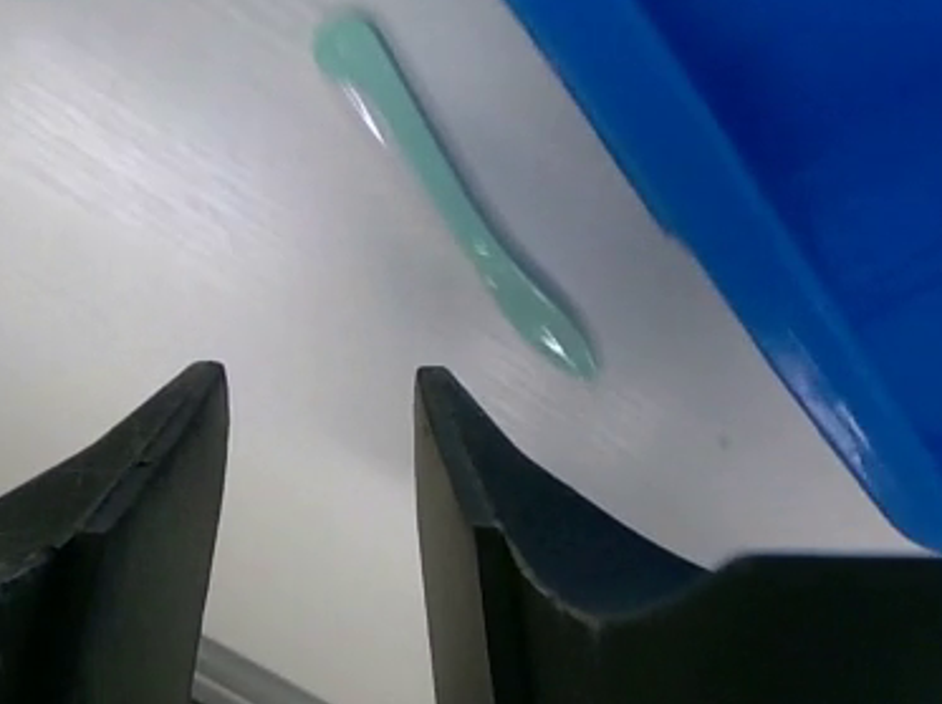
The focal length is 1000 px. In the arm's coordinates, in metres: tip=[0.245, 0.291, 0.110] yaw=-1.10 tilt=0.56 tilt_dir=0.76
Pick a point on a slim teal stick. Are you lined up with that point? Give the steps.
Slim teal stick: at (448, 190)
Where the gripper would land: (403, 211)
Offset right in the image ≈ 0.011 m
Offset up in the image ≈ 0.007 m
Image right, in the arm's axes = (cos(yaw), sin(yaw)) = (cos(-1.10), sin(-1.10)) = (0.454, -0.891)
Image up, in the arm's axes = (-sin(yaw), cos(yaw)) = (0.891, 0.454)
Move = offset right * image right + offset up * image up = 0.011 * (0.454, -0.891) + 0.007 * (0.891, 0.454) = (0.011, -0.007) m
Goal = tip + move = (0.245, 0.291) + (0.011, -0.007) = (0.256, 0.284) m
Distance to move = sqrt(0.011^2 + (-0.007)^2) = 0.013 m
Lined up (within 0.02 m)? 0.013 < 0.02, so yes
